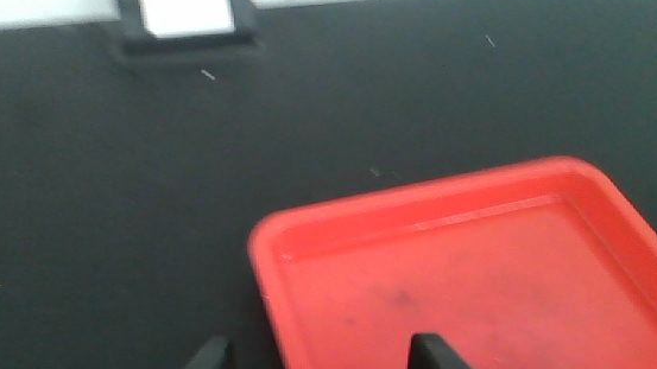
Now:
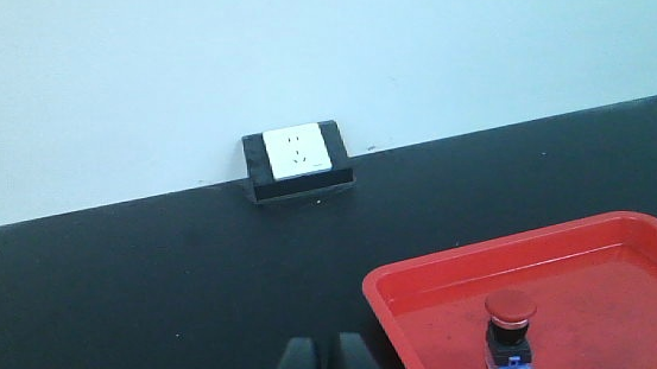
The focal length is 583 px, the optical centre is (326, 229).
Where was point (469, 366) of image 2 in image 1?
[369, 366]
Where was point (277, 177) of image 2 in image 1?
[154, 32]
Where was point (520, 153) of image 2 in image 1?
[463, 36]
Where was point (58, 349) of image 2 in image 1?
out of view
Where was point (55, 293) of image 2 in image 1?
out of view
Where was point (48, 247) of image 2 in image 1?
out of view
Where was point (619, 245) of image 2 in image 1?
[557, 196]
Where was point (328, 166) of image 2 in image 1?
[227, 25]
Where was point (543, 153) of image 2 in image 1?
[489, 41]
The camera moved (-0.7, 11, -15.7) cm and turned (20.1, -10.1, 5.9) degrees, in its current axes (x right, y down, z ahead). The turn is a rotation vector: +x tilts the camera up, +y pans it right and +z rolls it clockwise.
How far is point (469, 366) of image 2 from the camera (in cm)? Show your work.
In image 1: (369, 366)
Lens distortion: small
With the camera's turn undone = (369, 366) rotated by (-20.1, 10.1, -5.9) degrees = (521, 610)
Disparity in y = 610 - 366 = 244 px
Pixels from centre = 610 - 229 = 381 px
Depth = (focal length * move down - pixels from centre * move ahead) / disparity = (583 * 11 - 381 * (-15.7)) / 244 = (6413 - (-5981.7)) / 244 = 12394.7 / 244 = 50.8 cm
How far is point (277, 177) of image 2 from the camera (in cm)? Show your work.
In image 1: (154, 32)
Lens distortion: small
With the camera's turn undone = (154, 32) rotated by (-20.1, 10.1, -5.9) degrees = (260, 259)
Disparity in y = 259 - 177 = 82 px
Pixels from centre = 259 - 229 = 30 px
Depth = (focal length * move down - pixels from centre * move ahead) / disparity = (583 * 11 - 30 * (-15.7)) / 82 = (6413 - (-471)) / 82 = 6884 / 82 = 84.0 cm
